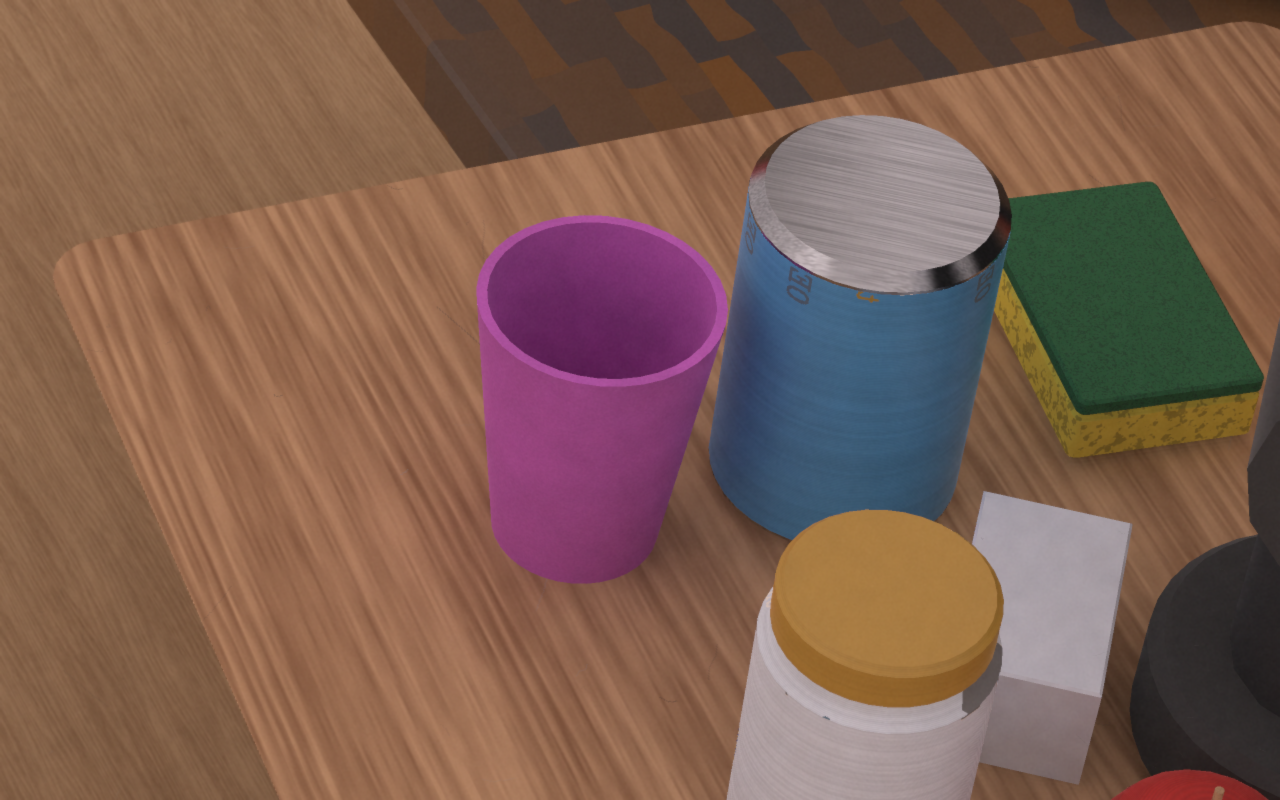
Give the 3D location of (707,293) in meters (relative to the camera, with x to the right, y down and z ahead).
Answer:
(0.019, -0.030, 1.133)

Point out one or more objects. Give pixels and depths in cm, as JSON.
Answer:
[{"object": "cup", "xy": [583, 434], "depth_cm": 111.3}, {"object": "jar", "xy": [871, 665], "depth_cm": 100.5}]

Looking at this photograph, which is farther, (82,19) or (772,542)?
(82,19)

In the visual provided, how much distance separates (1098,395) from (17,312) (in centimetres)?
141.5

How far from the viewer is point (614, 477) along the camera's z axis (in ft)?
3.70

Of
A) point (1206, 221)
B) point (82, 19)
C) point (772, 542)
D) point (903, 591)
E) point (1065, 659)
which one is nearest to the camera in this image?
point (903, 591)

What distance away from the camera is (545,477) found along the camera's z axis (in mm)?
1131

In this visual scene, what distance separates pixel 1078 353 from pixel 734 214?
0.13 meters

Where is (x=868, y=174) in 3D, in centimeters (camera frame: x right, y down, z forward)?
(6.4, -6.3, 113.7)

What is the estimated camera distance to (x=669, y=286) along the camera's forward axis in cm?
114.8

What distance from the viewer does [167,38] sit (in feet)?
8.95

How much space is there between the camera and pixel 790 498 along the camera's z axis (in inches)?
46.02

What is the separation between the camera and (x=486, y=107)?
1314 millimetres

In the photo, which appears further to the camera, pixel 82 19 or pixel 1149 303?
pixel 82 19

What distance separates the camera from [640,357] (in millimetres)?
1167

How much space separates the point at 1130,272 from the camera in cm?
124.8

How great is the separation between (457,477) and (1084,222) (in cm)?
21.9

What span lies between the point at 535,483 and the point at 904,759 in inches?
6.38
